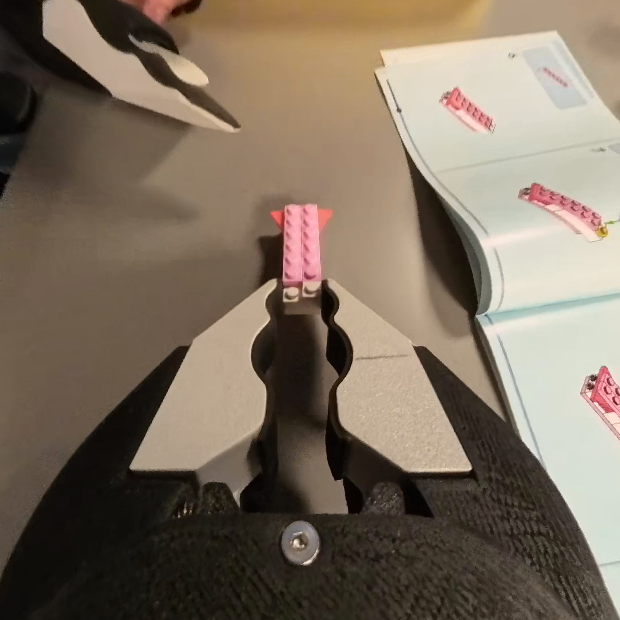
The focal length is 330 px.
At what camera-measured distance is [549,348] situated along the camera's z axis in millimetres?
154

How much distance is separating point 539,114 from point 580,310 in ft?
0.42

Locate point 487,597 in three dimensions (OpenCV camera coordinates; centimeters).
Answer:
(2.4, 3.9, 4.5)

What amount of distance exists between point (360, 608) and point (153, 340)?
0.14 meters

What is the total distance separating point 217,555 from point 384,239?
0.16 metres

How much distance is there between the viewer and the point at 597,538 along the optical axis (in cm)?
13.0

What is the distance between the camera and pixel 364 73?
0.22 metres

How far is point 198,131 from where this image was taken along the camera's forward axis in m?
0.20

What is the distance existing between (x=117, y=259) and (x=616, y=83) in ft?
1.05

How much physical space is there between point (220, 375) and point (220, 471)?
0.085 ft

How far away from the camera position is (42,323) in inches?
6.19

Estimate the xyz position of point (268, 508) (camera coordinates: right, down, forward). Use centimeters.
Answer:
(-1.7, 8.0, 13.3)

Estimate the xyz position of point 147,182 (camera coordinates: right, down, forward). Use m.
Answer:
(-0.093, -0.073, 0.187)

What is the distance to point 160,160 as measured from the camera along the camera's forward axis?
192 mm

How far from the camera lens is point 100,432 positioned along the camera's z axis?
0.07 meters

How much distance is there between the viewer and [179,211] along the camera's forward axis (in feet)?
0.59

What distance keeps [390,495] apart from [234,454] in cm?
3.1

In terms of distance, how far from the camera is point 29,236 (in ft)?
0.57
